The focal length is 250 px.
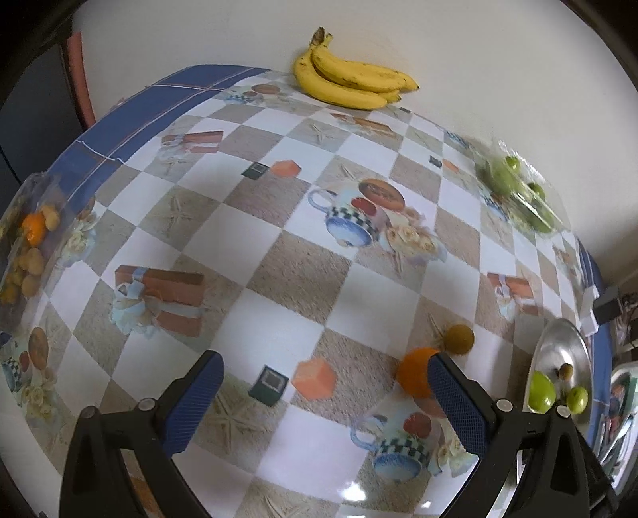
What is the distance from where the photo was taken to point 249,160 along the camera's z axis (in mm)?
235

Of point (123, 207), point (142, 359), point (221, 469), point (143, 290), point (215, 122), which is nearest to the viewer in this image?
point (221, 469)

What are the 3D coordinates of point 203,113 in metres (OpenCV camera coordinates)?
(-0.177, -0.247, 0.269)

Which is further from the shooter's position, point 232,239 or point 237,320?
point 232,239

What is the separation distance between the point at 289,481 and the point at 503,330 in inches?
9.65

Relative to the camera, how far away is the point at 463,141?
1.198ft

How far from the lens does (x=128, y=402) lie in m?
0.124

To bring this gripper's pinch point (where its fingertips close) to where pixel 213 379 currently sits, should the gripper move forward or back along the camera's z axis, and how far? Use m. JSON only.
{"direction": "back", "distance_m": 0.039}

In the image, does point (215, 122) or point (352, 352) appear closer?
point (352, 352)

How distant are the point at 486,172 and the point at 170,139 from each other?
498mm

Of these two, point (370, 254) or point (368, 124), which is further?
point (368, 124)

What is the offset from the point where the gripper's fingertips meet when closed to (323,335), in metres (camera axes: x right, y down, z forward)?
(0.001, 0.005, 0.046)

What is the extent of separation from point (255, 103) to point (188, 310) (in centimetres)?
32.2

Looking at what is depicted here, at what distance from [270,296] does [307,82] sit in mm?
355

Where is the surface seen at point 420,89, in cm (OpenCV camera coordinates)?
(18.3, -35.9, 32.9)

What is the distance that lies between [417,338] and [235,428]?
0.510 ft

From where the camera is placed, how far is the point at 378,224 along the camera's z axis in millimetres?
226

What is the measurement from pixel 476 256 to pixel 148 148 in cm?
43.1

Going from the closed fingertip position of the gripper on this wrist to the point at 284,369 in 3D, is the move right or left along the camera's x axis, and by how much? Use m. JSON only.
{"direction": "left", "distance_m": 0.027}

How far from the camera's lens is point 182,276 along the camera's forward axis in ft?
0.570

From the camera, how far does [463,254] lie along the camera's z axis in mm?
234

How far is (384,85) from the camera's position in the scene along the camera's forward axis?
0.292 meters

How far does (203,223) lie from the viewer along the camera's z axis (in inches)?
7.74

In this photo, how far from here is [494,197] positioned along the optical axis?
0.985ft

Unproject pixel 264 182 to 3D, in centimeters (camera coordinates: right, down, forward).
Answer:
(-5.8, -9.8, 22.6)

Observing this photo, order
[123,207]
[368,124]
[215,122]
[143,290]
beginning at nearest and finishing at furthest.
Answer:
[143,290] → [123,207] → [215,122] → [368,124]

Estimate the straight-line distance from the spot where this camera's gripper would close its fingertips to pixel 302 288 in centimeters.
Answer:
6.7
